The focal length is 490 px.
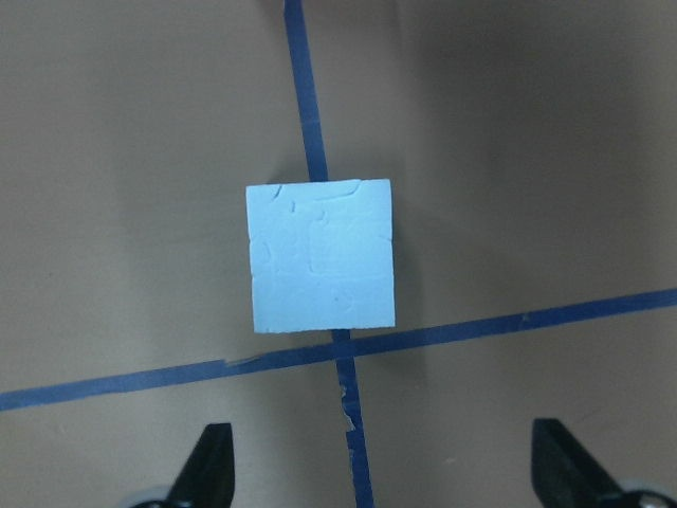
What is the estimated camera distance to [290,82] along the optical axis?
240 millimetres

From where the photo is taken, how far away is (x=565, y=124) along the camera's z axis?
249mm

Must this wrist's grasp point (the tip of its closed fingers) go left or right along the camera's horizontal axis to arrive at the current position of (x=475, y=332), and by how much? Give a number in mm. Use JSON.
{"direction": "right", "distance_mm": 59}

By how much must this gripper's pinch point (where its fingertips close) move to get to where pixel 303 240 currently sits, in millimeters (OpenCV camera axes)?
(-28, -63, 34)

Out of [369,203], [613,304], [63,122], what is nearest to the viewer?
[369,203]

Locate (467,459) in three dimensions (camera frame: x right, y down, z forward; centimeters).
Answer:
(6.8, 11.4, 27.0)

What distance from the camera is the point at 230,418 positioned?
26.1 cm

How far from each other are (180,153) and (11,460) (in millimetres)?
186

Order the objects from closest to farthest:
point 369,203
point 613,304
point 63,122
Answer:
1. point 369,203
2. point 63,122
3. point 613,304

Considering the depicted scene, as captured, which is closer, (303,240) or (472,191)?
(303,240)

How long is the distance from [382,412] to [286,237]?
0.124 metres

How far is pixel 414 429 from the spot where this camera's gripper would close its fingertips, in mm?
115

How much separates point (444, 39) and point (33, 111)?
0.668 ft

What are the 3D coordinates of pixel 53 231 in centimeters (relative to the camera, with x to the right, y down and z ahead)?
(-14.5, -1.1, 24.4)

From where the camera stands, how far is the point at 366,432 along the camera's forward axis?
10.44 inches

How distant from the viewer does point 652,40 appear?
0.806 ft

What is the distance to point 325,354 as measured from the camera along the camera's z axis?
259 millimetres

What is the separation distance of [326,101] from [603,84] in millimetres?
141

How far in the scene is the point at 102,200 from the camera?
24.3 centimetres

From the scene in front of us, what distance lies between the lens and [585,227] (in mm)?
256

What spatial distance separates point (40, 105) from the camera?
0.236 meters

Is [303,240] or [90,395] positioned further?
[90,395]

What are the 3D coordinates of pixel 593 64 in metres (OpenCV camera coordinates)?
(0.126, -0.095, 0.246)

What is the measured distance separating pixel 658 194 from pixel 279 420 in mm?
233

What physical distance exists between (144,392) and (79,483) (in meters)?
0.063

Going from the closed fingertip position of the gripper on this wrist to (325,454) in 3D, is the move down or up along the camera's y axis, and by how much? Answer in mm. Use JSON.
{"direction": "down", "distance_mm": 51}

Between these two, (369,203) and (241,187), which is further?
(241,187)
